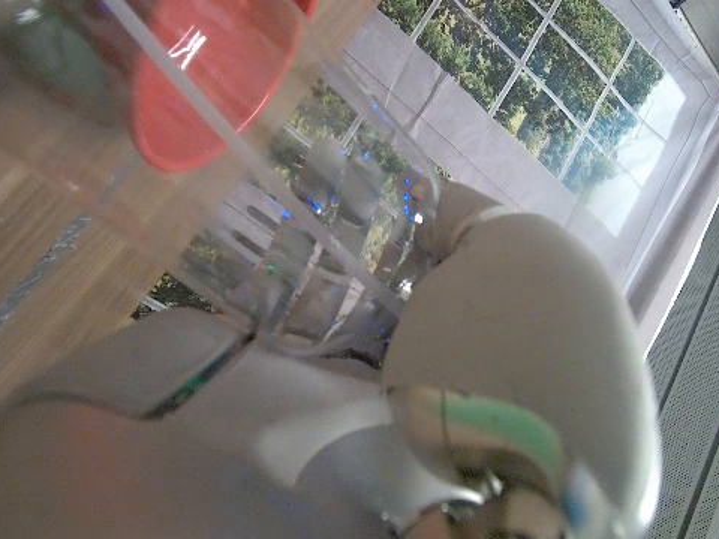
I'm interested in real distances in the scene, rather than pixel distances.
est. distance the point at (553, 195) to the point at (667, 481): 42.5 inches
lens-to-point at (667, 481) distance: 38.5 inches
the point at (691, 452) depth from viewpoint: 38.2 inches
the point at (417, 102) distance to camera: 24.5 inches
